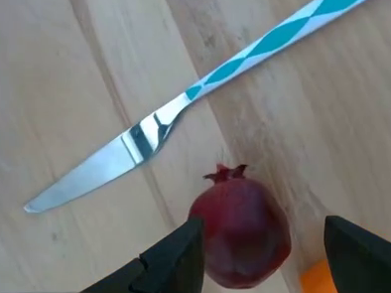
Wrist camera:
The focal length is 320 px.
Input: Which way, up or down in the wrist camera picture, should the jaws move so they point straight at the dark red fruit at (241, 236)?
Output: Down
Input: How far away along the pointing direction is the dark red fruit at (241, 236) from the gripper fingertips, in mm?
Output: 13 millimetres
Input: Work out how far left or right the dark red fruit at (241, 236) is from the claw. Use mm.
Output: Left: 7 millimetres
